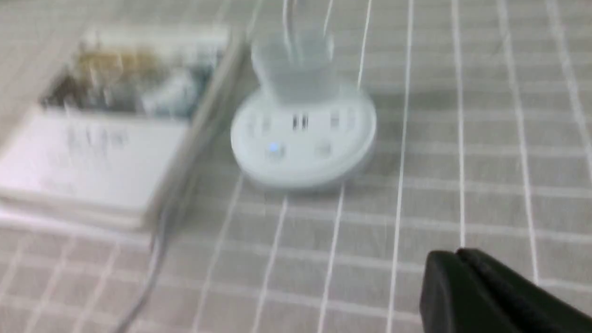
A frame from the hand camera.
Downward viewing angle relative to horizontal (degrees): 53
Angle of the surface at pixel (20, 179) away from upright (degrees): 90
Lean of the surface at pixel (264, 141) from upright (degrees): 86
